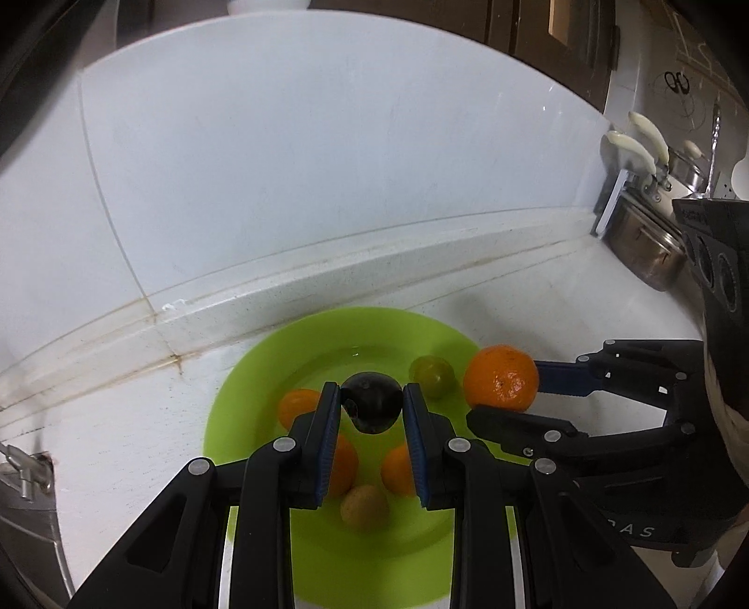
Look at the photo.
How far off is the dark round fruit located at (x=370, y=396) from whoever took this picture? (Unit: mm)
113
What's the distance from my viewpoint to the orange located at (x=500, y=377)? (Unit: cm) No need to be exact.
13
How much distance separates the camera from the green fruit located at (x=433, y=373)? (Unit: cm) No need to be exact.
19
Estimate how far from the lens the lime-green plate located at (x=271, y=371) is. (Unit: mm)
198
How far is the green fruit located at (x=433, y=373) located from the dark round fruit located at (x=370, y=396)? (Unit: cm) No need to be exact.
9
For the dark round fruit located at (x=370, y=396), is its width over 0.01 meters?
yep
